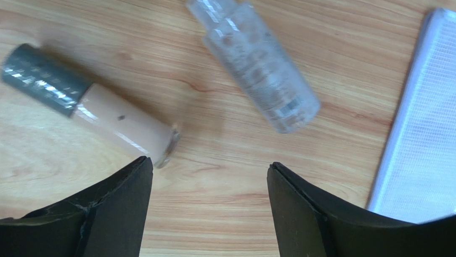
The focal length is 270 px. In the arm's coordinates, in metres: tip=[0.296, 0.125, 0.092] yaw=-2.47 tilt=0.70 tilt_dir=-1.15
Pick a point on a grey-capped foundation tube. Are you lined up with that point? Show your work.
Grey-capped foundation tube: at (97, 108)
Where the gripper would land if lowered vertically: (192, 138)
Gap right in the image ≈ -0.065 m
Gap up in the image ≈ 0.030 m
Image right, in the arm's axes = (cos(yaw), sin(yaw)) = (cos(-2.47), sin(-2.47)) = (-0.783, -0.622)
Image up, in the arm's axes = (-sin(yaw), cos(yaw)) = (0.622, -0.783)
Move = gap right · image right + gap up · image up = -0.065 · (-0.783, -0.622) + 0.030 · (0.622, -0.783) = (0.070, 0.017) m
Goal = tip + move = (0.296, 0.125) + (0.070, 0.017) = (0.366, 0.142) m
Distance to move = √(0.070² + 0.017²) = 0.072 m
Lined up (within 0.02 m)? 0.072 ≥ 0.02, so no
